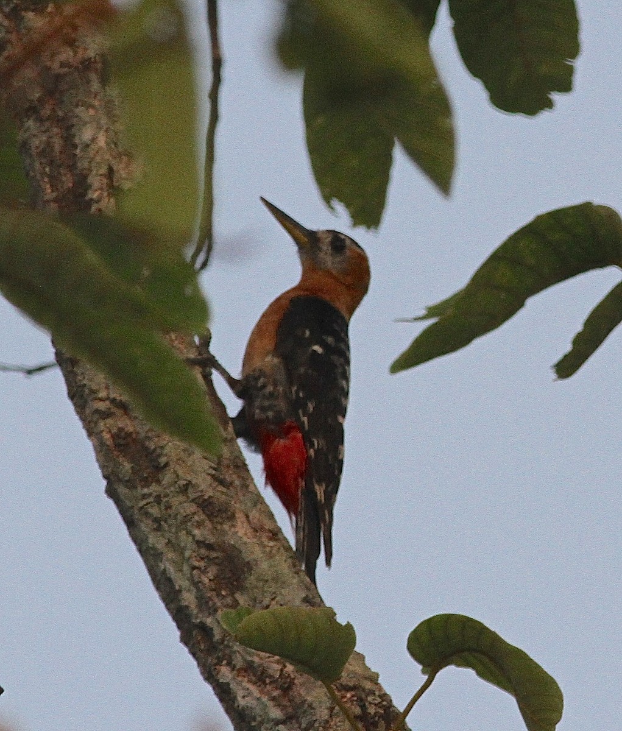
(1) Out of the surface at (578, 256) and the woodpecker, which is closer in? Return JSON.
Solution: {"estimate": "surface at (578, 256)"}
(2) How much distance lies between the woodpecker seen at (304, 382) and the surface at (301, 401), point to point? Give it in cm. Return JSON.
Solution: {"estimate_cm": 1.2}
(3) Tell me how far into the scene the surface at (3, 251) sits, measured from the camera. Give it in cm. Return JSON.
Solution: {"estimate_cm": 26.0}
